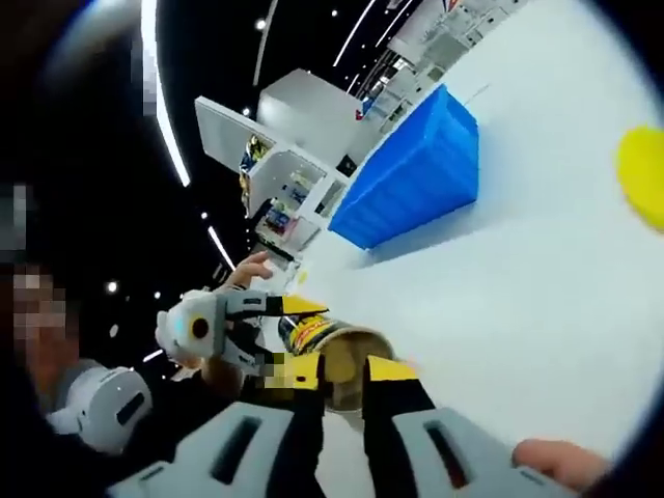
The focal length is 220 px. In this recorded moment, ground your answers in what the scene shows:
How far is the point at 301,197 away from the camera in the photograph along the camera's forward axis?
4.995ft

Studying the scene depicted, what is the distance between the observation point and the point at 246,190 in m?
1.333

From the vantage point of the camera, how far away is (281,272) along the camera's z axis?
123.4 cm

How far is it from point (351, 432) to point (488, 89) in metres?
0.492

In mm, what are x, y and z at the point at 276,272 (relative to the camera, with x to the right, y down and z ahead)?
(-390, 136, 1221)

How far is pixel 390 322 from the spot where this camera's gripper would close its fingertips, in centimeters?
7.6

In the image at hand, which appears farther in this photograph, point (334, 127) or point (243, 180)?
point (334, 127)

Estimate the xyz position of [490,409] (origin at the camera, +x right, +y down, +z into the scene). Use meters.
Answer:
(0.073, 0.080, 0.068)

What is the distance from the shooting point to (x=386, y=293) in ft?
0.761

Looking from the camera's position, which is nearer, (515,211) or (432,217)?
(515,211)

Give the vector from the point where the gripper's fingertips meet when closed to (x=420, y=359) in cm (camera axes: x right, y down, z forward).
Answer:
(4.4, 2.4, 0.8)

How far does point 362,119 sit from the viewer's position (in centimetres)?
249.6

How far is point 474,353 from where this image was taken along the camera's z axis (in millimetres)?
100

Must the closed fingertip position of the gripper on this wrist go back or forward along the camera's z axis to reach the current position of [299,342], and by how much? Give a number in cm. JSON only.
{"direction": "forward", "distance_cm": 4.0}

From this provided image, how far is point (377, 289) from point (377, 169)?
23.7 centimetres

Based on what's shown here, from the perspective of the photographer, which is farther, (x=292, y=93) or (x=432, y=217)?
(x=292, y=93)

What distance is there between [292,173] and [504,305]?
1.393 meters

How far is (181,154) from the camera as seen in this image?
5.871 feet

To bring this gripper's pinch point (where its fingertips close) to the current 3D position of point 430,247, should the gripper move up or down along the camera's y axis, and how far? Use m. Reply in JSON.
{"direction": "up", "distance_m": 0.057}

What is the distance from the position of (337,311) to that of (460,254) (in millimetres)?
220

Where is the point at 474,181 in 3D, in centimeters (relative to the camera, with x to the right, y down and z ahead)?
(12.2, -6.3, 17.1)

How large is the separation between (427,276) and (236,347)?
0.227 metres

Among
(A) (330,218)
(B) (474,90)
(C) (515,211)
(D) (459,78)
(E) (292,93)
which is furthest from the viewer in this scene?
(E) (292,93)

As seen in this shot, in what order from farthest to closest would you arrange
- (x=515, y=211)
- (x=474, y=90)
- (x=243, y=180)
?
(x=243, y=180), (x=474, y=90), (x=515, y=211)

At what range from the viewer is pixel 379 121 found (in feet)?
7.997

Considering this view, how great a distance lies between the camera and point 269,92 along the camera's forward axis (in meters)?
2.491

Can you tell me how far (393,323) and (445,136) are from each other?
7.00 inches
